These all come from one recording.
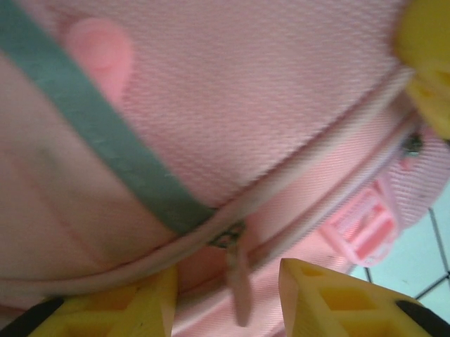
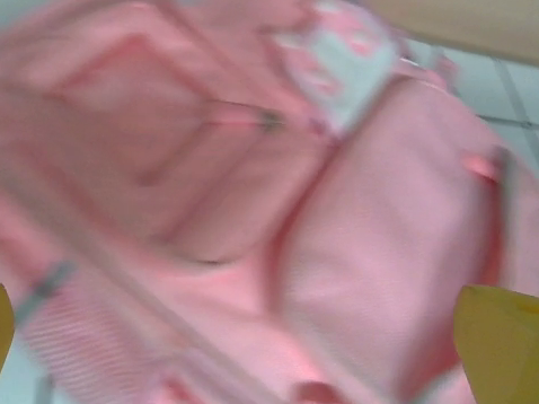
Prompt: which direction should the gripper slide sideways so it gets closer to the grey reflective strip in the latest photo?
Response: Left

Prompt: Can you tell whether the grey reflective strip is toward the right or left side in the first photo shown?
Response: Left

